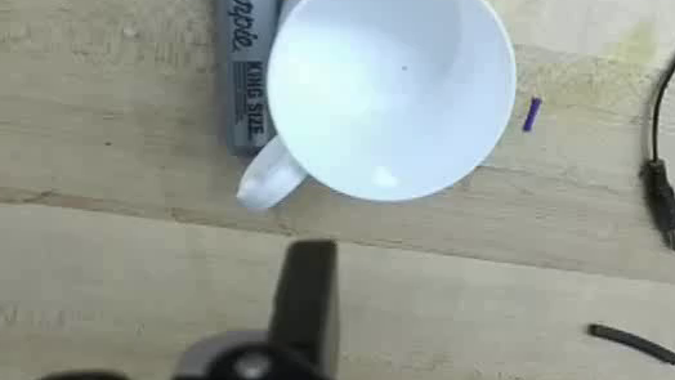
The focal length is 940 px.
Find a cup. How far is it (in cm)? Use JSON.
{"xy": [392, 58], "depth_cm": 34.1}
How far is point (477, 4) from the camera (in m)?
0.267
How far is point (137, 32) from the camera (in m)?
0.339
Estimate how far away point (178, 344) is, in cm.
39.1
